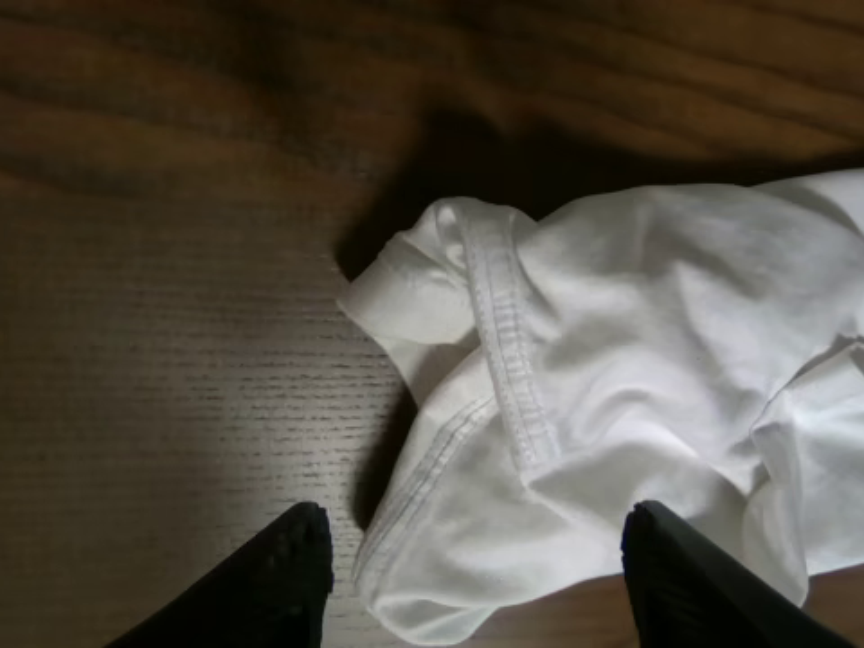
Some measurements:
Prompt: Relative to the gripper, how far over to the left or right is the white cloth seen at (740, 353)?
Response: Right by 8.1 cm

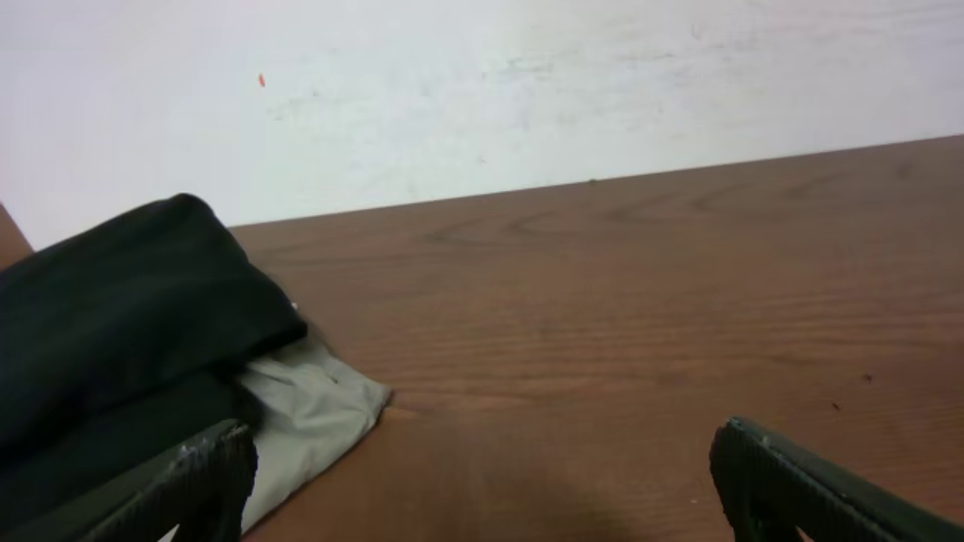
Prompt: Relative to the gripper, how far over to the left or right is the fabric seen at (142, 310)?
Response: Left by 17.9 cm

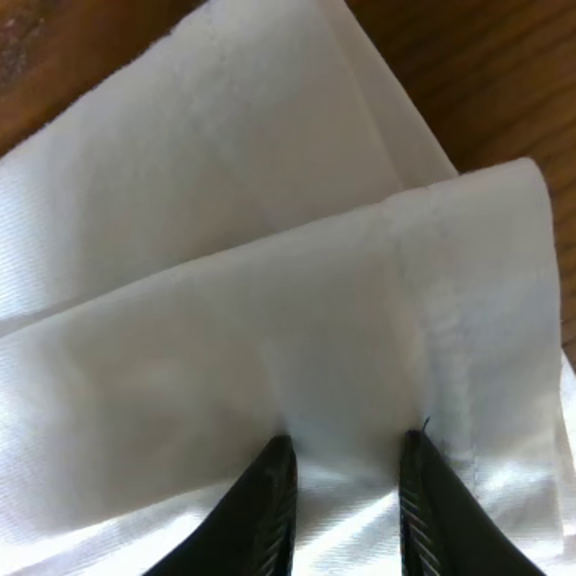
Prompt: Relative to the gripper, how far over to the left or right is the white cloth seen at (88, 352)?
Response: Left by 4.6 cm

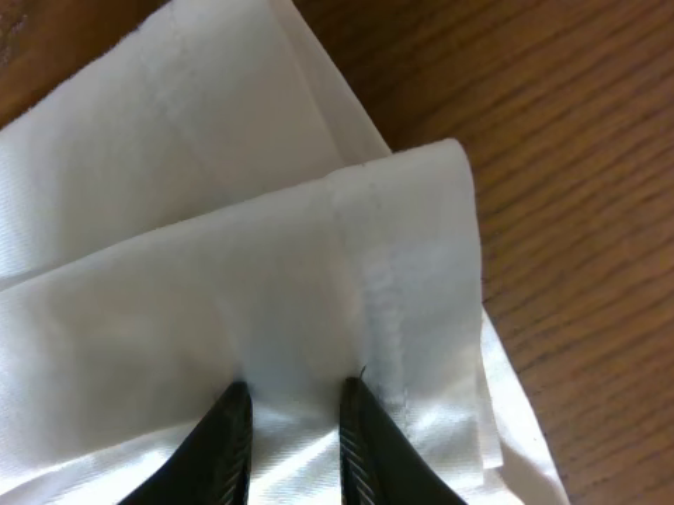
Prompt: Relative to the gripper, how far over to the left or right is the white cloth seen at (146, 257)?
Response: Left by 2.9 cm

